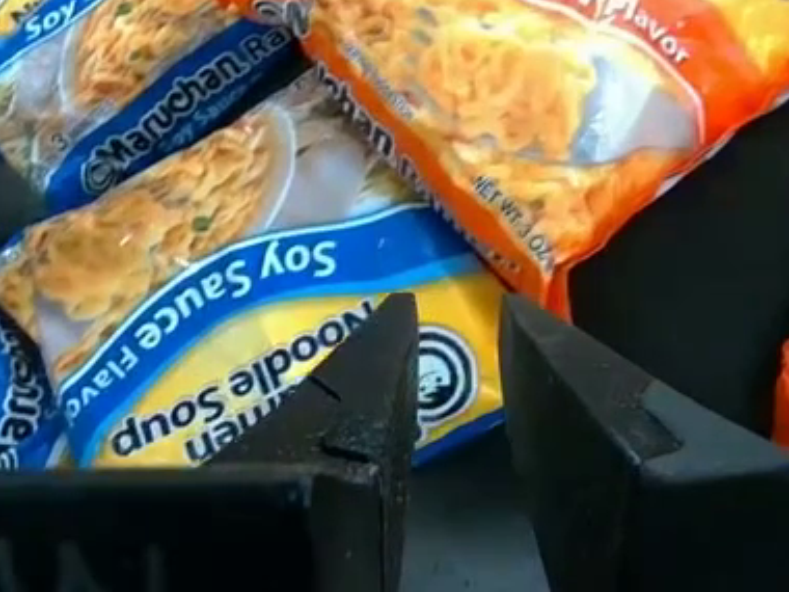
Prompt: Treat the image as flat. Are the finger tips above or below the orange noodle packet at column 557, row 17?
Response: below

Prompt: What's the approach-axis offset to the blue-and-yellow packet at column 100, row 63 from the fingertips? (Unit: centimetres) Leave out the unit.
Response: 11.6

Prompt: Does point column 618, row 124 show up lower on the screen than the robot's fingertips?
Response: no

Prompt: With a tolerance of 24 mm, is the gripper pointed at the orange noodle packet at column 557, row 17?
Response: no

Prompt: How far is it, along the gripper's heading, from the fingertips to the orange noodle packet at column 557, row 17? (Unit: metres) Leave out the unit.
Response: 0.063

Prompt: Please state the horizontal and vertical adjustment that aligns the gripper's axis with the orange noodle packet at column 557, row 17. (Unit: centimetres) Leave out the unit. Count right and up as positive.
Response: (2.4, 4.4)

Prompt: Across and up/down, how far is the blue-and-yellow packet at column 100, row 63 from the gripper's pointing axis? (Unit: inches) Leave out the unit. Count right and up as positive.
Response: (-4.1, 1.0)

